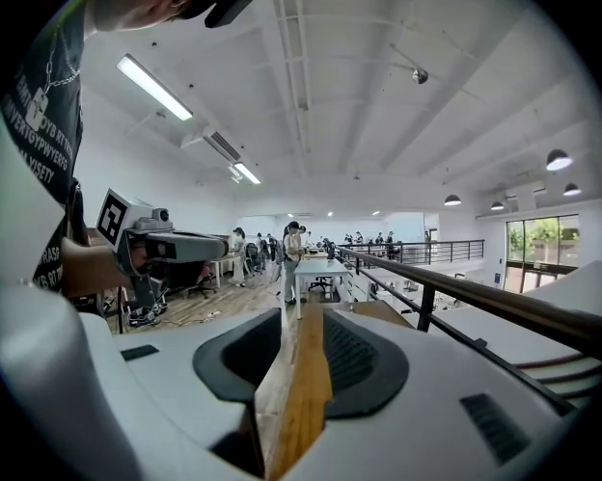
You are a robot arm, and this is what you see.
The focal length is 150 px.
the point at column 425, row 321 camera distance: 0.6 metres
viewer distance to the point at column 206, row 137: 1.8 metres
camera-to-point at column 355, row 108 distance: 2.2 metres
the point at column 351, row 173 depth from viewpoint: 4.8 metres
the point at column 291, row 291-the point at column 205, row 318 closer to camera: the point at column 205, row 318
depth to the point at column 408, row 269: 0.8 metres
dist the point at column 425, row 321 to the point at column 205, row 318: 2.8 metres
